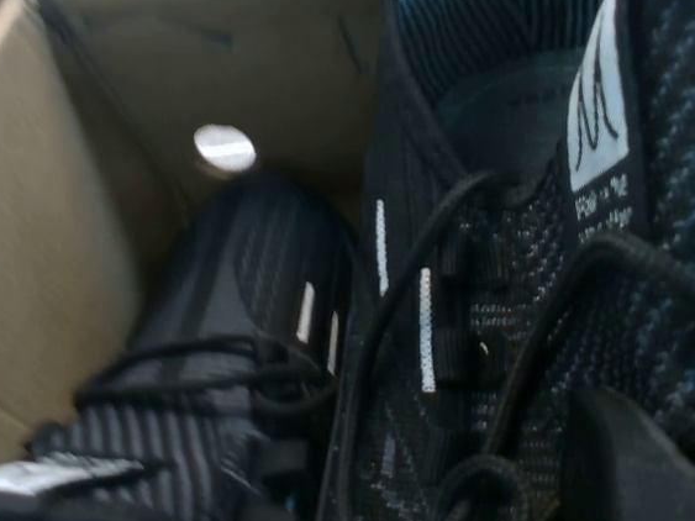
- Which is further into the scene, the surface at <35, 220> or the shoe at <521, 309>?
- The surface at <35, 220>.
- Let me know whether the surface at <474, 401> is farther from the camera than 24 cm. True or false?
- False.
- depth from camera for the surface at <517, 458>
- Roughly 12.3 cm.
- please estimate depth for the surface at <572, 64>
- Roughly 17.6 cm.
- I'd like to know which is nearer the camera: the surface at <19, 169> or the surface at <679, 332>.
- The surface at <679, 332>.
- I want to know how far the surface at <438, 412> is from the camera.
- Roughly 13.9 cm.
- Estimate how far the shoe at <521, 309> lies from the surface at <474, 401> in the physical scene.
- Roughly 1.9 cm.
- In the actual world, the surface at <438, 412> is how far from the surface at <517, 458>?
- Roughly 2.0 cm.
